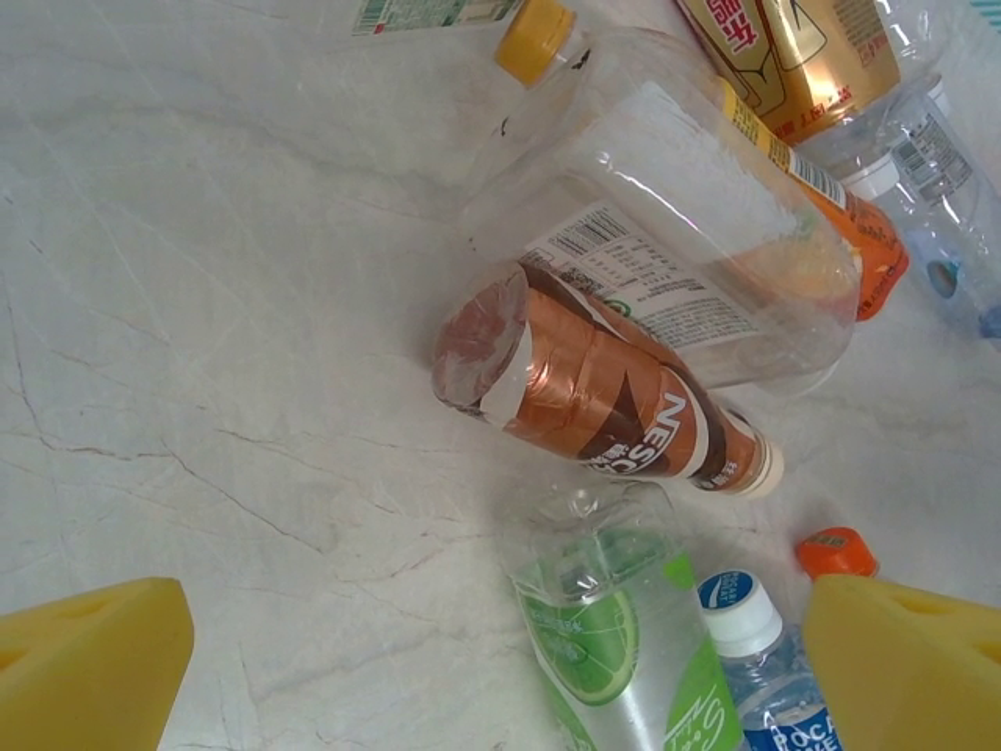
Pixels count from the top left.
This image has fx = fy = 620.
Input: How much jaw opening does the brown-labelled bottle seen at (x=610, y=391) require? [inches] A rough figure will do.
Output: 2 inches
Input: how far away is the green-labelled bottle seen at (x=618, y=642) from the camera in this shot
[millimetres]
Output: 197 millimetres
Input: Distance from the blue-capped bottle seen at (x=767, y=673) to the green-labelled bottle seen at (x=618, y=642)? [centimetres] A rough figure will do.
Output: 8 centimetres
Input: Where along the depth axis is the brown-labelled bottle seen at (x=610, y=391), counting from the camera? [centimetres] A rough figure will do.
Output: 20 centimetres
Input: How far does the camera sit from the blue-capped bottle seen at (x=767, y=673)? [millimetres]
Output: 238 millimetres
